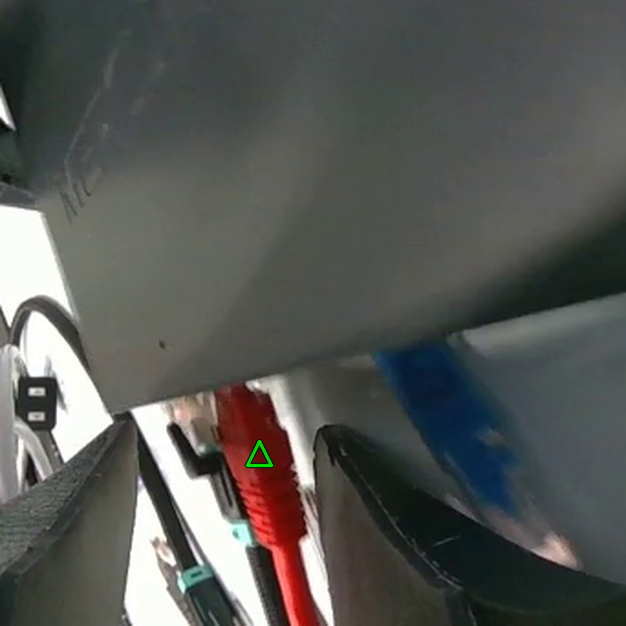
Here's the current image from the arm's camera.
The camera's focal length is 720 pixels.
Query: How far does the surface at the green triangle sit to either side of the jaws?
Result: right 0.6 cm
